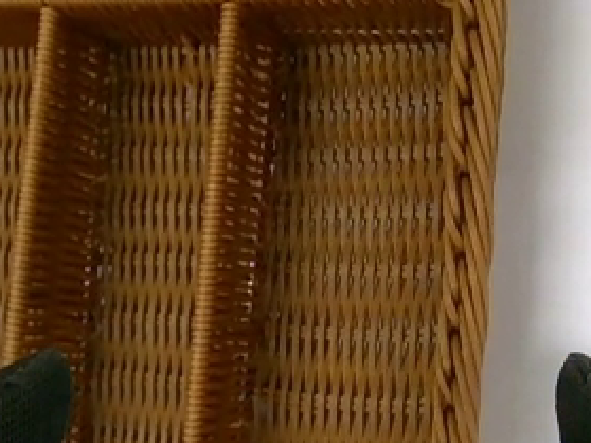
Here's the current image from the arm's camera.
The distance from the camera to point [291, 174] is 14.3 inches.
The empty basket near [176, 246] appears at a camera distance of 14.9 inches.
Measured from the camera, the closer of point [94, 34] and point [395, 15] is point [395, 15].
